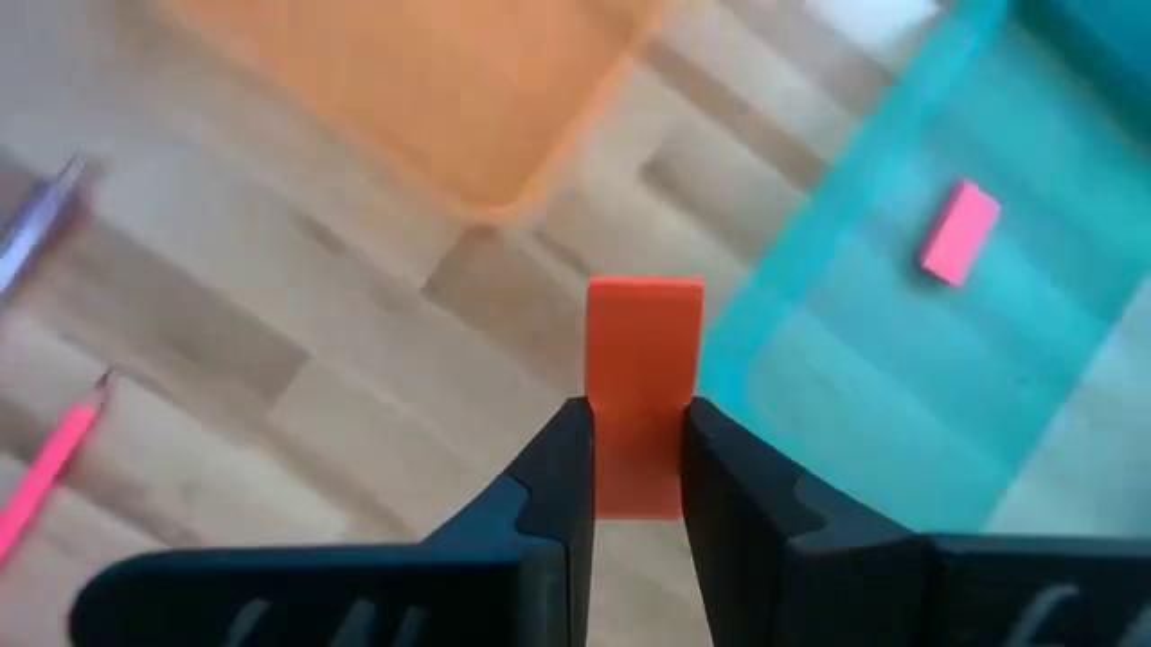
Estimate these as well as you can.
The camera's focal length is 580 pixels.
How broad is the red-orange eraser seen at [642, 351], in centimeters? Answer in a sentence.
The estimated width of the red-orange eraser seen at [642, 351] is 1.8 centimeters.

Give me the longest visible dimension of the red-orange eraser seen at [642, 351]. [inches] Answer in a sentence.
The length of the red-orange eraser seen at [642, 351] is about 1.7 inches.

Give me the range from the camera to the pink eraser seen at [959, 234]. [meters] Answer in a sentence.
The depth of the pink eraser seen at [959, 234] is 0.268 meters.

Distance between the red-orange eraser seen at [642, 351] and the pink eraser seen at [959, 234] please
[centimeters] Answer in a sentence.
As the crow flies, the red-orange eraser seen at [642, 351] to the pink eraser seen at [959, 234] is 23.8 centimeters.

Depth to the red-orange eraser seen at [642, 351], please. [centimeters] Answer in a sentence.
The distance between the lens and the red-orange eraser seen at [642, 351] is 10.0 centimeters.

